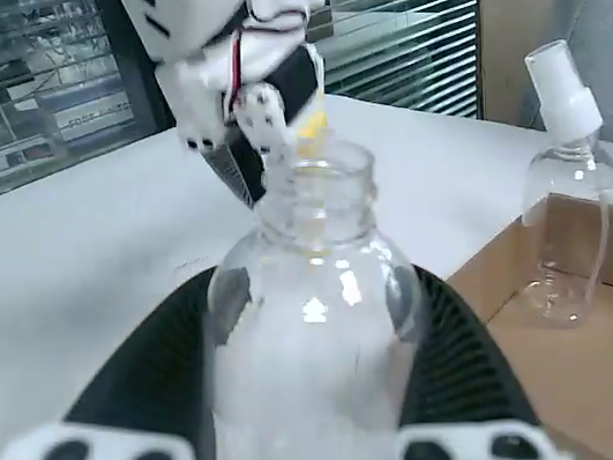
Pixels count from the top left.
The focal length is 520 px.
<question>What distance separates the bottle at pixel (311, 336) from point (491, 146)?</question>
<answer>46.4 centimeters</answer>
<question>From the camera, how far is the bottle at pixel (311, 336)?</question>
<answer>10.2 centimeters</answer>
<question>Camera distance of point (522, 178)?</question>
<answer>44.4 centimeters</answer>
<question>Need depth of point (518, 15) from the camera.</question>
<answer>89.3 centimeters</answer>
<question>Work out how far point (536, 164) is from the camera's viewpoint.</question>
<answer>25.7 centimeters</answer>
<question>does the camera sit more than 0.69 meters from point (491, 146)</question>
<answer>nope</answer>
